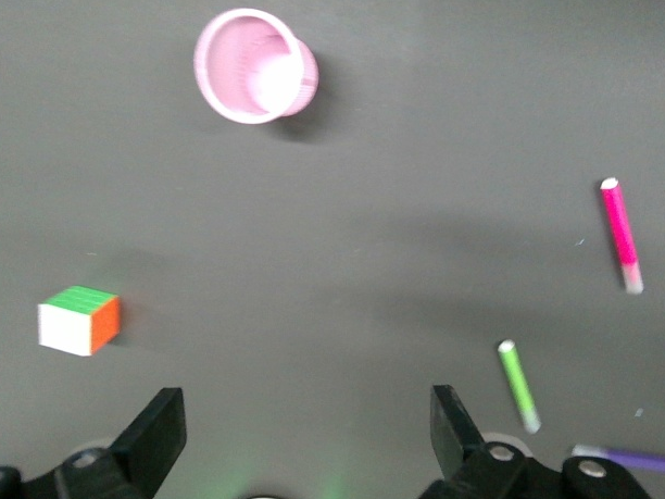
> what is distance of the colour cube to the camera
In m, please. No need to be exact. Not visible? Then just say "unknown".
0.51 meters
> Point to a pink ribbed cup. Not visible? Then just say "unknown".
254,64
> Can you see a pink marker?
Yes
